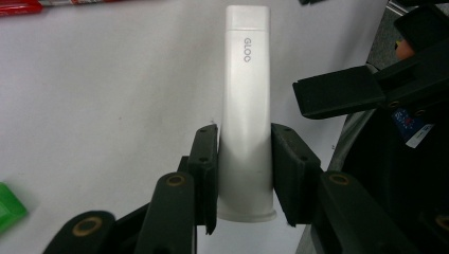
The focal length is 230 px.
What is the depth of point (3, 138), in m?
0.132
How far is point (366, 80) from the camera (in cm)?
11.9
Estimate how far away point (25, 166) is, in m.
0.132
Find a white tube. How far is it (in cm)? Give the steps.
Location: (245, 174)
Opposite edges: (223, 114), (269, 114)
Apparent span = 269 − 223 = 46 px
True span ≈ 1.6 cm
Distance = focal length × true span ÷ apparent span = 230 × 1.6 ÷ 46 = 8.0 cm
